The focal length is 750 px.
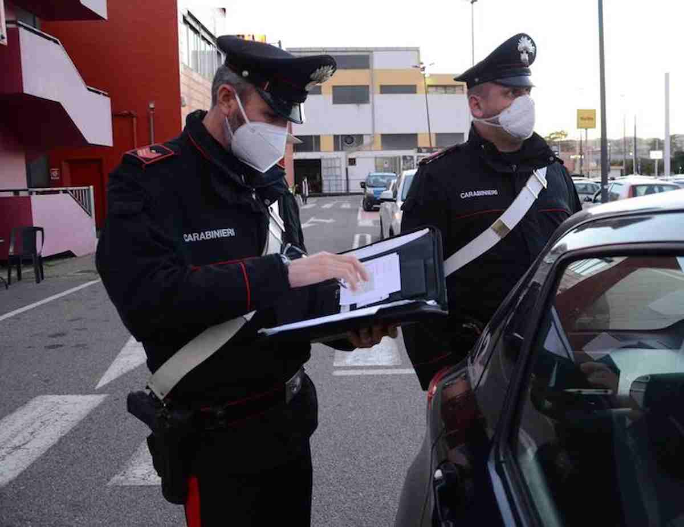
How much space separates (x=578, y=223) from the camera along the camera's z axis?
190 centimetres

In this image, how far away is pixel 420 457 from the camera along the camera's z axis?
230 cm

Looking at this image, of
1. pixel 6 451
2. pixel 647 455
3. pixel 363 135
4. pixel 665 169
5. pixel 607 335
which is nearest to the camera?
pixel 647 455

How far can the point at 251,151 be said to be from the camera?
2.26m

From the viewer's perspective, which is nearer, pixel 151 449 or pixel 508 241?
pixel 151 449

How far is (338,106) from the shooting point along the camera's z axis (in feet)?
211

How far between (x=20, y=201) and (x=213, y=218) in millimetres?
14888

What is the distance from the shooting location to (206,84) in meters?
31.0

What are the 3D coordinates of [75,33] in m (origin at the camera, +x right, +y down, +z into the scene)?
(-8.83, -7.62, 24.95)

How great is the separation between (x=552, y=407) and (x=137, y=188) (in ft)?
3.93

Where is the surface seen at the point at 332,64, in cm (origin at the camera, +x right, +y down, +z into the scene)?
(-3, -63, 237)

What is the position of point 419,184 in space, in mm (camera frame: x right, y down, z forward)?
(352, -357, 3406)

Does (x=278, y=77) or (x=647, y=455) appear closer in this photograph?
(x=647, y=455)

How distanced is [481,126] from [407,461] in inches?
80.8

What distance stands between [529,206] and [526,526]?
6.43ft

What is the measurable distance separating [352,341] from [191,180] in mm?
684

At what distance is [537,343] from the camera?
1783mm

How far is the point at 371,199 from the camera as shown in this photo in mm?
34094

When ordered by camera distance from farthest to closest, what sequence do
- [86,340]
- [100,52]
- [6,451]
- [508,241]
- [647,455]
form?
1. [100,52]
2. [86,340]
3. [6,451]
4. [508,241]
5. [647,455]

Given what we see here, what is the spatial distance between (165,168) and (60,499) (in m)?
2.63

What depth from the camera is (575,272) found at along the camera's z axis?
183cm

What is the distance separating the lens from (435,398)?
2381 mm

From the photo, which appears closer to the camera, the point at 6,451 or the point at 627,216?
the point at 627,216
